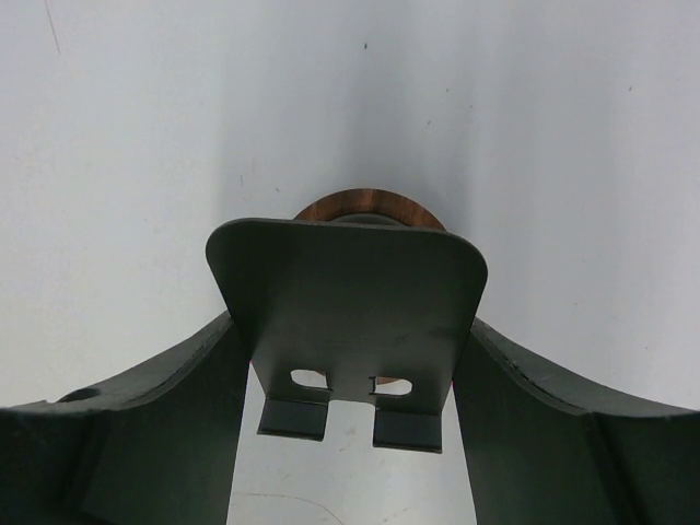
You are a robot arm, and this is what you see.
distance camera pixel (x=55, y=121)
Use a full sentence.
Answer: The estimated depth of pixel (x=55, y=121) from the camera is 230 millimeters.
distance camera pixel (x=85, y=246)
Use a full sentence.
Answer: The estimated depth of pixel (x=85, y=246) from the camera is 229 millimeters.
distance camera pixel (x=63, y=89)
Use a full sentence.
Answer: The estimated depth of pixel (x=63, y=89) from the camera is 229 millimeters.
distance camera pixel (x=492, y=377)
Use a full sentence.
Answer: The estimated depth of pixel (x=492, y=377) from the camera is 96 millimeters.
